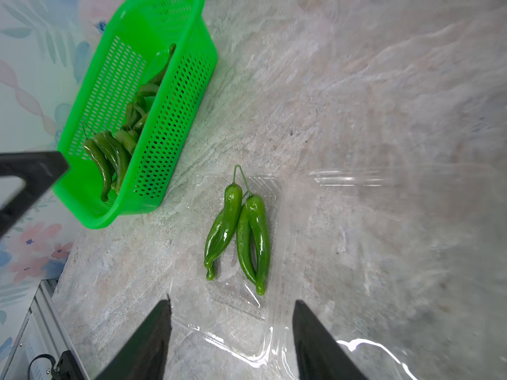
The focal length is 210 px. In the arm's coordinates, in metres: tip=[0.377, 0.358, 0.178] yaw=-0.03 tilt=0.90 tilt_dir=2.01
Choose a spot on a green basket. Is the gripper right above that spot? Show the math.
Green basket: pixel (174, 108)
Spot straight below the gripper: (311, 283)
Offset right in the image ≈ -0.163 m
Offset up in the image ≈ 0.226 m
Image right, in the arm's axes = (cos(yaw), sin(yaw)) = (cos(-0.03), sin(-0.03)) = (1.000, -0.030)
Image up, in the arm's axes = (-sin(yaw), cos(yaw)) = (0.030, 1.000)
Move = offset right · image right + offset up · image up = -0.163 · (1.000, -0.030) + 0.226 · (0.030, 1.000) = (-0.156, 0.231) m
Target = tip + move = (0.377, 0.358) + (-0.156, 0.231) = (0.221, 0.589) m
Distance to move = √((-0.156)² + 0.231²) = 0.279 m
Lined up (within 0.02 m)? 0.279 ≥ 0.02, so no
